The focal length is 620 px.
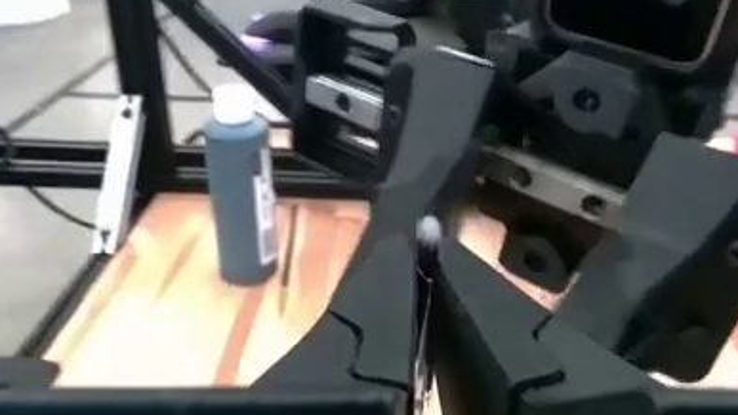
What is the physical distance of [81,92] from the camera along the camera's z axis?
312.1 cm

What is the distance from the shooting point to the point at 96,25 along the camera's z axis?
4153 millimetres

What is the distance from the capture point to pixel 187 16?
54.6 centimetres

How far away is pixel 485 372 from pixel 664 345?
0.094 metres

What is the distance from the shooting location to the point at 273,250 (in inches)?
20.49

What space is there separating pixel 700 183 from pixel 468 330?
83mm

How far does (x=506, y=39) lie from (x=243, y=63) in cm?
43.6

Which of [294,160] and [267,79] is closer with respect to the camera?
[267,79]

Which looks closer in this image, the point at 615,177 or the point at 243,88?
the point at 615,177

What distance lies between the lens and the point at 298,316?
48.6 centimetres

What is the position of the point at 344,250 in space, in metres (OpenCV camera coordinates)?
(-0.023, 0.037, 0.561)

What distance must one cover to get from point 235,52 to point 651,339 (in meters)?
0.491

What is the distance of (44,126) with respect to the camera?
2.782m

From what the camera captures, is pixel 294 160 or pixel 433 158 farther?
pixel 294 160

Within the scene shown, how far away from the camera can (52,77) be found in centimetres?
327.6

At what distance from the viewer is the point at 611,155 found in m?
0.160

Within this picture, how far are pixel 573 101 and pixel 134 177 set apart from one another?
0.538 metres

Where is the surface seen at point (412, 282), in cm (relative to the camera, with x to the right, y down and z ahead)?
(0.6, 1.0, 8.6)

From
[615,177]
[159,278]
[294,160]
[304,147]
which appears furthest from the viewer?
[294,160]

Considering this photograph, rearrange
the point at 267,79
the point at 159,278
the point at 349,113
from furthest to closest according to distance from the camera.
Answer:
the point at 267,79
the point at 159,278
the point at 349,113

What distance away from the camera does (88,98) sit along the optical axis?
120.97 inches

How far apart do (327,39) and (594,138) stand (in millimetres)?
88

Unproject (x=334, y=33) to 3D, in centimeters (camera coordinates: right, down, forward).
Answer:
(-1.1, -5.6, 19.6)
